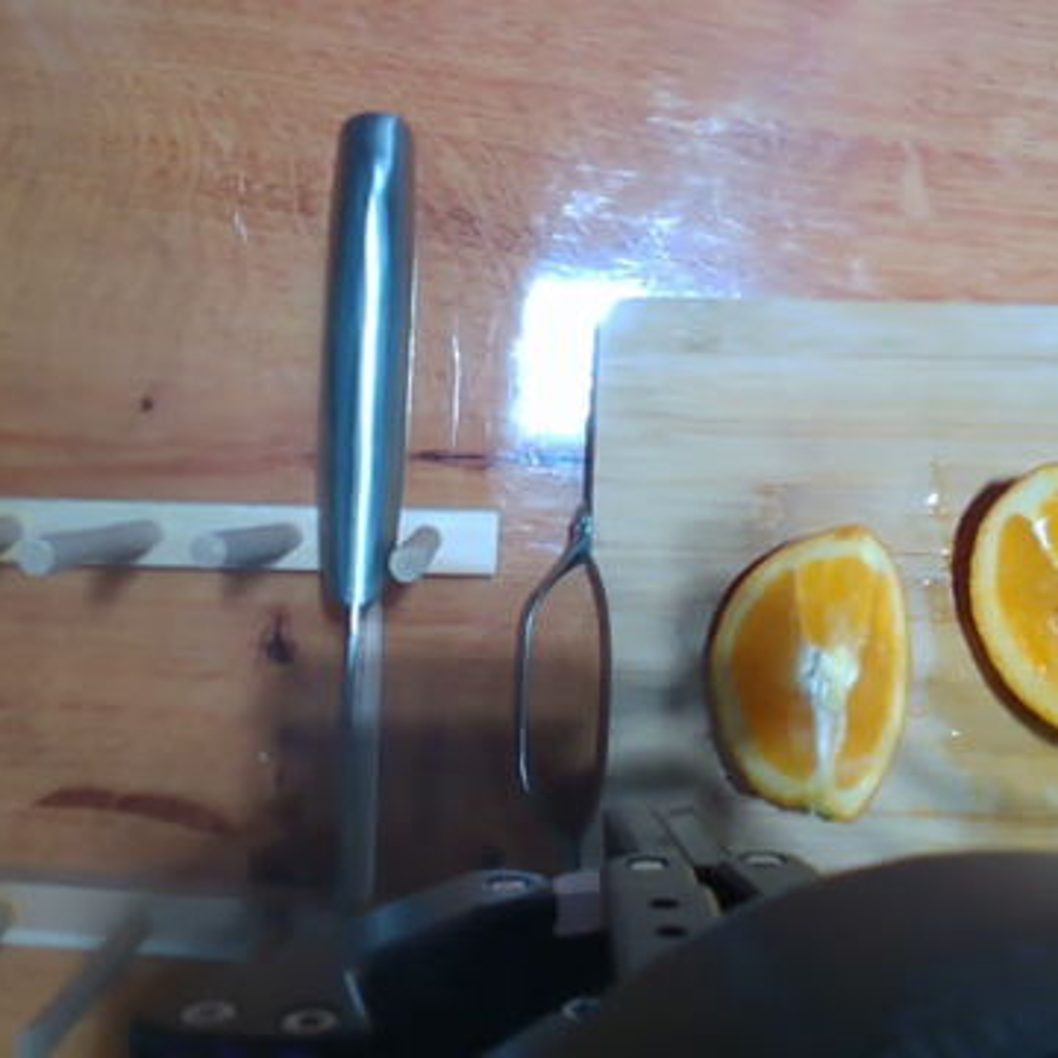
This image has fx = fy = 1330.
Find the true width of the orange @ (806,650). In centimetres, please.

Approx. 5.4 centimetres.

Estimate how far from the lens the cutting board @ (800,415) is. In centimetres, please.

Approx. 39.0 centimetres.

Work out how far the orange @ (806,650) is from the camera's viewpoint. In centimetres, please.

Approx. 36.0 centimetres.

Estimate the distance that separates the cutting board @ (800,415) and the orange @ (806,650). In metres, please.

Approx. 0.073 metres.

